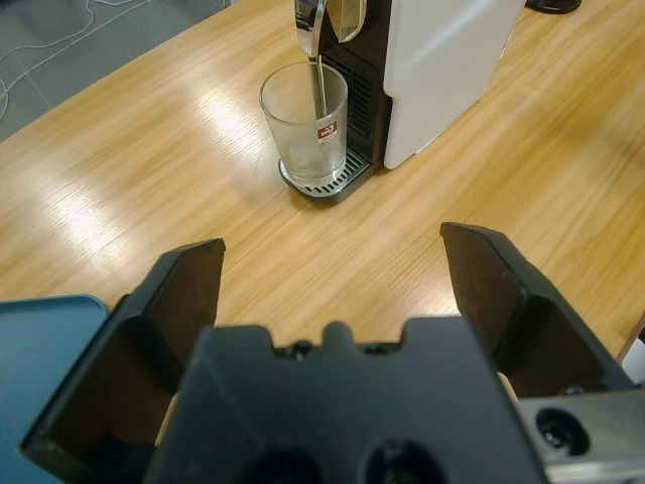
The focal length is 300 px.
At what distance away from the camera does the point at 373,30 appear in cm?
20.0

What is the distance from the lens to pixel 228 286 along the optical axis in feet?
0.977

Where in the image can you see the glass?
[303,125]

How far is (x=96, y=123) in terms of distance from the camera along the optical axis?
0.394 metres

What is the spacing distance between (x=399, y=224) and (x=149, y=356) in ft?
0.897

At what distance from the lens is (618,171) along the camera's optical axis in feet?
1.076

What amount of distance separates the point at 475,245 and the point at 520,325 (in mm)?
31

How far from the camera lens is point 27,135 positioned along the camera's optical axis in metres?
0.392

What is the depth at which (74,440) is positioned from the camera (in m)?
0.055

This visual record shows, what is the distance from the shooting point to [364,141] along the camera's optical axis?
11.68 inches

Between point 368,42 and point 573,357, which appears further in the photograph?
point 368,42

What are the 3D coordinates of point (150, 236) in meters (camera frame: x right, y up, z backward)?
(-0.193, 0.027, -0.324)

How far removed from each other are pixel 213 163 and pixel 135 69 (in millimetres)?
234

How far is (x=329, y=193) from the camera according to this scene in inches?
12.14

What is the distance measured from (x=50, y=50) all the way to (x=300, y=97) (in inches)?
98.85

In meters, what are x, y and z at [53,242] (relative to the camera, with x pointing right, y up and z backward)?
(-0.304, 0.021, -0.325)

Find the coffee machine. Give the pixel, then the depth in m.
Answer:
(442,70), 0.262 m

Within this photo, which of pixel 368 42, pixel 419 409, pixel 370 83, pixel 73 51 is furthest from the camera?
pixel 73 51

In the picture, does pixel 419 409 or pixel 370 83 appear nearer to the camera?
pixel 419 409
